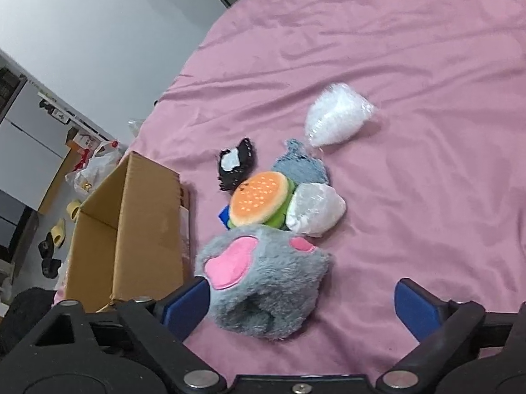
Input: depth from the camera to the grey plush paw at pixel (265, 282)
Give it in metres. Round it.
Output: 0.21 metres
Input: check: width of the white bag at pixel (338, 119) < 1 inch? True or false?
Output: false
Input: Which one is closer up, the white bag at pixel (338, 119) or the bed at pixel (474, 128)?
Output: the bed
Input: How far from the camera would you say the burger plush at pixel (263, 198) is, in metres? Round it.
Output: 0.27 metres
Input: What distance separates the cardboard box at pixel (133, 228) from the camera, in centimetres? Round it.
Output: 31 centimetres
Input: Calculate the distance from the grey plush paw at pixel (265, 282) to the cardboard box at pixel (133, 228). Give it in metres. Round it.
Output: 0.17 metres
